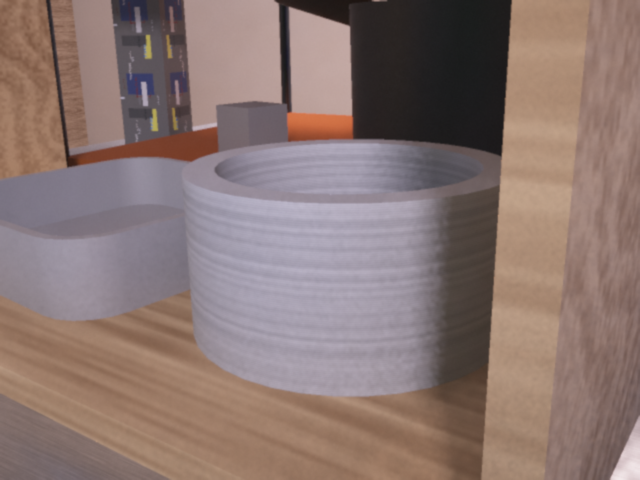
The tray at pixel (x=96, y=260) has a depth from the camera of 8.1 inches.
The distance of the block at pixel (x=251, y=124) from the spot at pixel (x=529, y=300) is about 14.4 inches.
The depth of the block at pixel (x=251, y=124) is 17.2 inches.
By my estimate, the spot at pixel (x=529, y=300) is 3.5 inches from the camera.
The spot at pixel (x=290, y=121) lies at roughly 25.1 inches from the camera.
